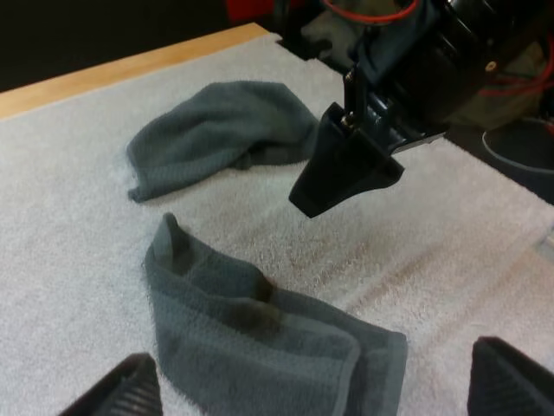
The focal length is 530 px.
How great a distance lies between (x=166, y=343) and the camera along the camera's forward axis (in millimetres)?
394

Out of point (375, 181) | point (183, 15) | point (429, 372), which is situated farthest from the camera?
point (183, 15)

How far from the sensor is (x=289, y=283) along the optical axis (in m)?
0.460

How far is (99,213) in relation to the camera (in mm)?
476

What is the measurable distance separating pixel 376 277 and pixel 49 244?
28.4 cm

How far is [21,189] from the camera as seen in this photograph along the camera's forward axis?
479mm

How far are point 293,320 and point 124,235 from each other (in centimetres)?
16.7

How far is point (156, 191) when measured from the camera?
50.5 centimetres

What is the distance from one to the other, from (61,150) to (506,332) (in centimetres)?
45.2

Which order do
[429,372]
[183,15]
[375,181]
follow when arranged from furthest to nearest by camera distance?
[183,15] > [429,372] > [375,181]

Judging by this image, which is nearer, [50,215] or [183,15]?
[50,215]

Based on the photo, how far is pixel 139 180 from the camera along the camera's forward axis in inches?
19.90

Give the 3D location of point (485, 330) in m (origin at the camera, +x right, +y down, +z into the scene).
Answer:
(0.170, 0.099, 0.462)

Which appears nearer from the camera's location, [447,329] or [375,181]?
[375,181]

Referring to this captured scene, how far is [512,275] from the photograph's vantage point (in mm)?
516

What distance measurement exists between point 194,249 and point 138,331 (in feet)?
0.305

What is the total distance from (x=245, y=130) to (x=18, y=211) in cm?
23.3

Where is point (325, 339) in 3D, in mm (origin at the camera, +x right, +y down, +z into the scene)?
(29, 97, 419)

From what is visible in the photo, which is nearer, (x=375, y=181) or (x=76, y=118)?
(x=375, y=181)

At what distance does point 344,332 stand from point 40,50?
53.9cm

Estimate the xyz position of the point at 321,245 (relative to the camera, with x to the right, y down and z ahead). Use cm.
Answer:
(3.0, 2.7, 50.0)

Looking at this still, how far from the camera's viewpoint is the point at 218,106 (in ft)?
1.868

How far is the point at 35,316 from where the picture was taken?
0.392 m
